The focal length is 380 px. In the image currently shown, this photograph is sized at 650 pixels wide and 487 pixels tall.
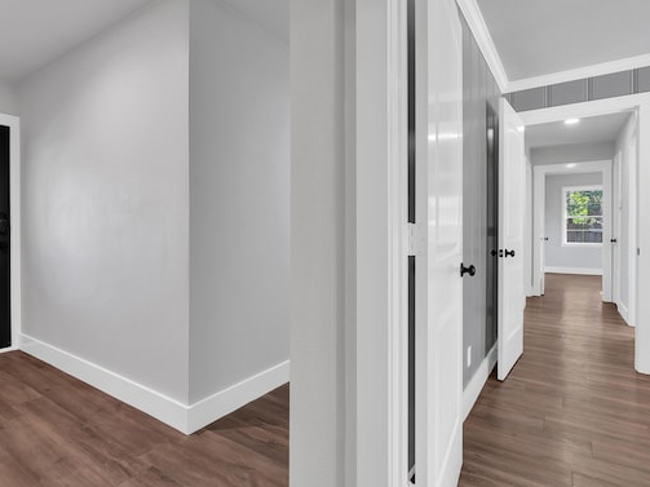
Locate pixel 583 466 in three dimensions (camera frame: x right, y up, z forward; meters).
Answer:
(1.21, -1.05, 1.91)

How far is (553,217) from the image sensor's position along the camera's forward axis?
9.95m

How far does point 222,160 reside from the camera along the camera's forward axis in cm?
227

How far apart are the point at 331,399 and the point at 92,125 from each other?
263 centimetres

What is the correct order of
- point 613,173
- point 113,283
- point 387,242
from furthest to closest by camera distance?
point 613,173
point 113,283
point 387,242

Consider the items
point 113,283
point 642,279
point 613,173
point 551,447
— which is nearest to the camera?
point 551,447

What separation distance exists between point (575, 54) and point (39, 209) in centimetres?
463

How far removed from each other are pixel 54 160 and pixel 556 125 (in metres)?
5.70

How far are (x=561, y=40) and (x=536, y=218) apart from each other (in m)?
4.86

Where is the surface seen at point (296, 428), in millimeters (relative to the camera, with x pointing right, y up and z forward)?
(-86, -537, 1114)

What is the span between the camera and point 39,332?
318 cm

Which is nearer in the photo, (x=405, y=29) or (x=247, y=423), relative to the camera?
(x=405, y=29)

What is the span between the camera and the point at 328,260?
41.5 inches

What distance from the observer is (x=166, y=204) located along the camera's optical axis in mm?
2158

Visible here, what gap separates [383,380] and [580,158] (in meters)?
7.08

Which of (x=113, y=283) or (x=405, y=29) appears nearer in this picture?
(x=405, y=29)

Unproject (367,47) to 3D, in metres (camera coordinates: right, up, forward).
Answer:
(0.11, 0.53, 1.01)

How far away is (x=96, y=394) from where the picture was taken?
2508 mm

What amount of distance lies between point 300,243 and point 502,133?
7.72 feet

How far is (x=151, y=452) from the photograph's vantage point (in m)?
1.89

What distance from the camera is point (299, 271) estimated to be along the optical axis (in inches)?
43.4

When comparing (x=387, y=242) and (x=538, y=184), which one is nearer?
(x=387, y=242)

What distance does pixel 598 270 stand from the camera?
9.48 metres
